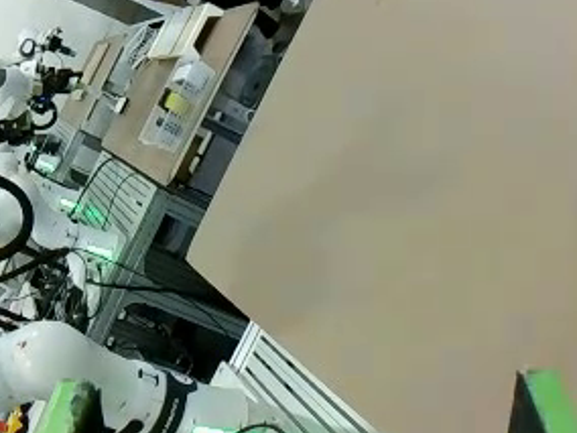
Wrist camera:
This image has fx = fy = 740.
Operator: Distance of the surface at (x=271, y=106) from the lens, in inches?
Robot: Approx. 48.3 in
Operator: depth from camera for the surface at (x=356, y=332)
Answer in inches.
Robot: Approx. 30.3 in
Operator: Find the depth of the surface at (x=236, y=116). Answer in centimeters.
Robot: Approx. 214.3 cm
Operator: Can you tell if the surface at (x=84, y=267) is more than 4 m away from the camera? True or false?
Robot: False
